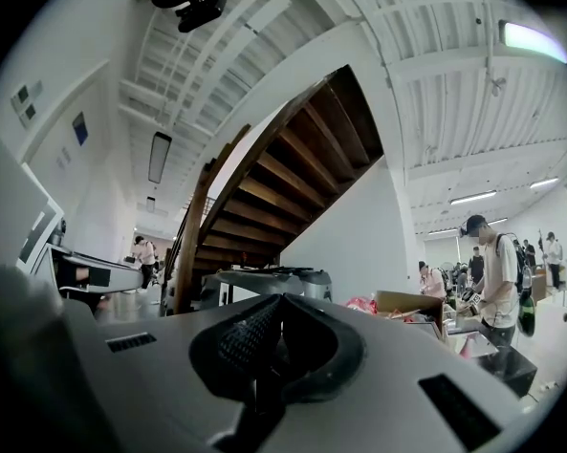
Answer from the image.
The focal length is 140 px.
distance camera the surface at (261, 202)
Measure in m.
Close to 1.673 m.

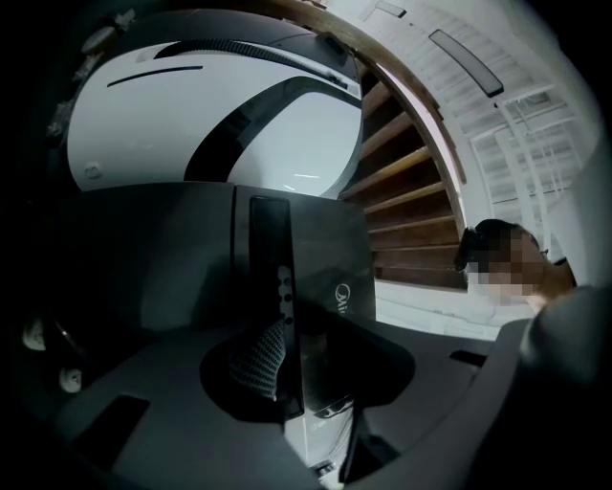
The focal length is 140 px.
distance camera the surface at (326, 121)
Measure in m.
Close to 0.325 m.

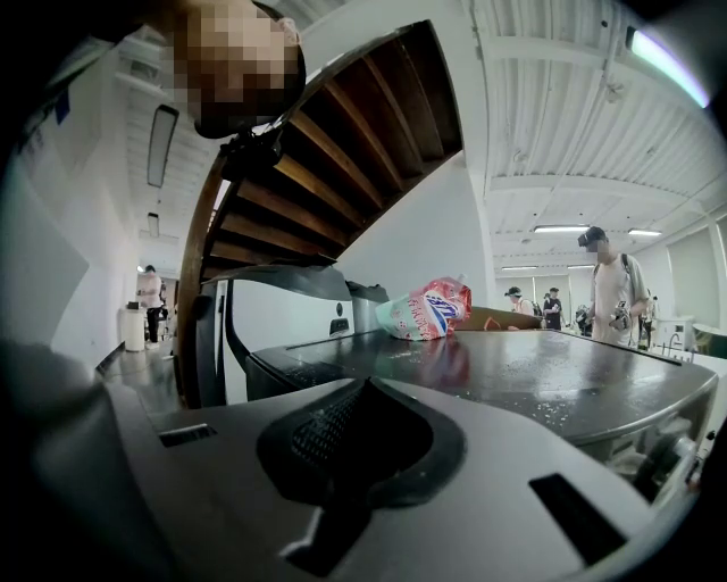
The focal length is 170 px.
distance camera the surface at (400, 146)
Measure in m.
Close to 1.315 m.

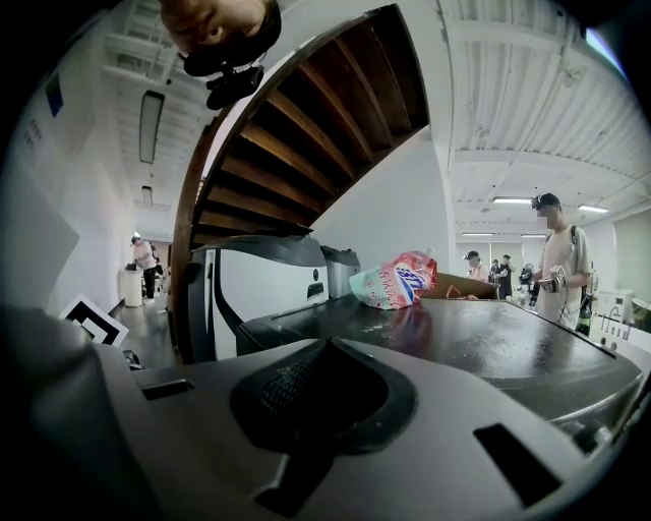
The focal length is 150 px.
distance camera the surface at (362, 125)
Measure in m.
Close to 1.268 m.

